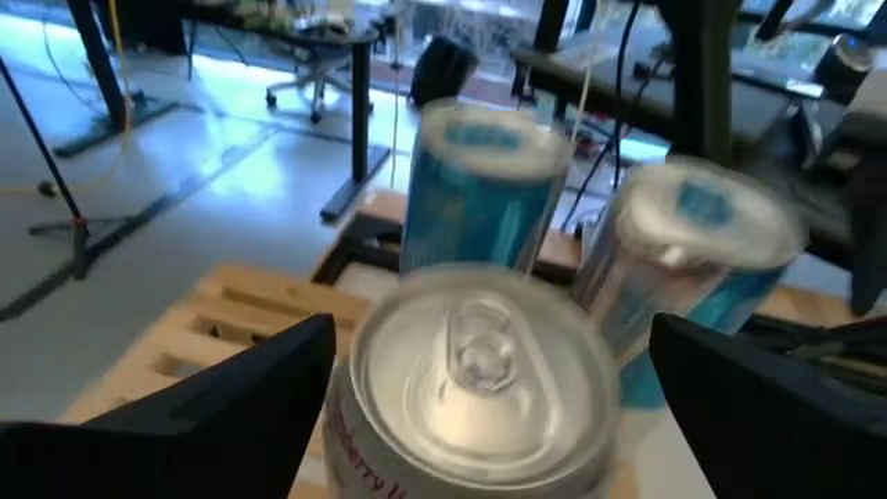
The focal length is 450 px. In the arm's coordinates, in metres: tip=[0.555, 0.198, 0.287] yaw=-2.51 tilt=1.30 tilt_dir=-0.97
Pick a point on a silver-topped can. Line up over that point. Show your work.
Silver-topped can: pixel (478, 370)
Going straight down, the gripper lands at: (489, 332)
Offset right in the image ≈ -0.005 m
Offset up in the image ≈ -0.020 m
Image right, in the arm's axes = (cos(yaw), sin(yaw)) = (cos(-2.51), sin(-2.51)) = (-0.807, -0.590)
Image up, in the arm's axes = (-sin(yaw), cos(yaw)) = (0.590, -0.807)
Move = offset right × image right + offset up × image up = -0.005 × (-0.807, -0.590) + (-0.020) × (0.590, -0.807) = (-0.008, 0.019) m
New position = tip + move = (0.555, 0.198) + (-0.008, 0.019) = (0.547, 0.217) m
Length of the move = √((-0.008)² + 0.019²) = 0.021 m
Lined up already (within 0.02 m)? 0.021 ≥ 0.02, so no
